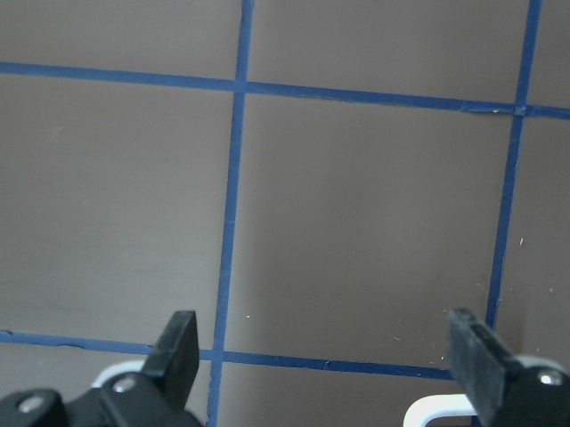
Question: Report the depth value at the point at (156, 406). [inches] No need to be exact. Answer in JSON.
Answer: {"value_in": 3}

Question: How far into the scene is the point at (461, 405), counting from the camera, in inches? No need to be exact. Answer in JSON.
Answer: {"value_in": 10}

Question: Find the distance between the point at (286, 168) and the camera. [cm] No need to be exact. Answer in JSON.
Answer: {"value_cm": 36}

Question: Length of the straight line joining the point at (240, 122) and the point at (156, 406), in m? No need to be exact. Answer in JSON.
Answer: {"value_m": 0.30}

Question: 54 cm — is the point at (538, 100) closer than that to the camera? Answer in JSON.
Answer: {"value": true}

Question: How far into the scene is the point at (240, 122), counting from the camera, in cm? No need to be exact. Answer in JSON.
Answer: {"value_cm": 36}

